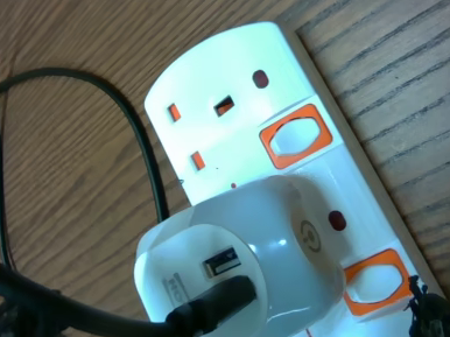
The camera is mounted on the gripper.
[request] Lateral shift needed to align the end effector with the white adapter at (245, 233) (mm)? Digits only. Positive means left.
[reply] -2
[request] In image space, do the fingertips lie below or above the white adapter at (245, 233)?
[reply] below
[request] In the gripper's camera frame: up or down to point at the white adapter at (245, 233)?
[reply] up
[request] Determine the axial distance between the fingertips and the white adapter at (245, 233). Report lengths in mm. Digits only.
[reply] 15
